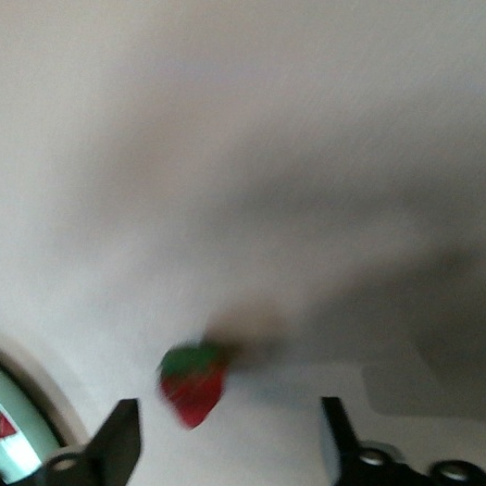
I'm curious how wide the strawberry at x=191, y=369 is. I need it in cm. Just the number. 3.4
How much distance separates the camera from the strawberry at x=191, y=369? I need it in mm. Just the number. 190
